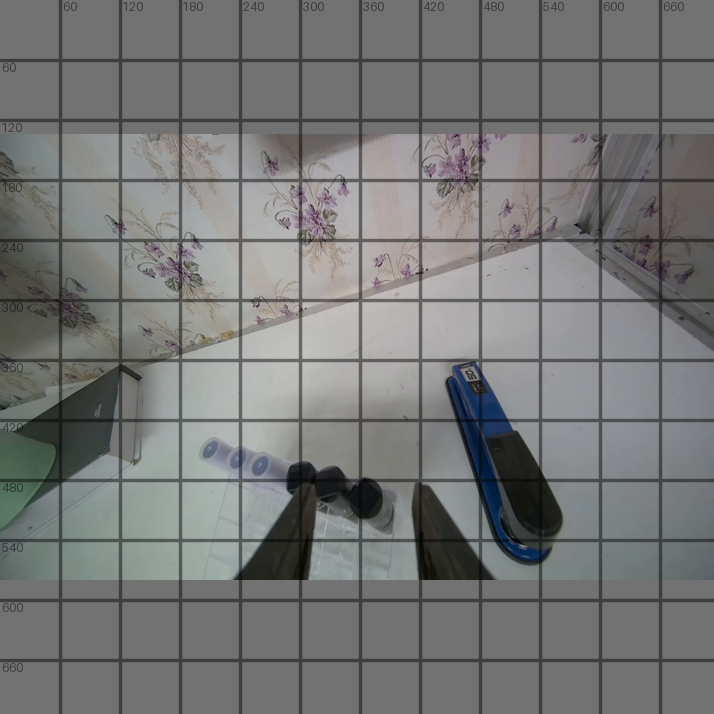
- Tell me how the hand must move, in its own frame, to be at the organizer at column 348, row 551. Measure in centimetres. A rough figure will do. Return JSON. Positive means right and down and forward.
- {"right_cm": -1, "down_cm": 15, "forward_cm": 6}
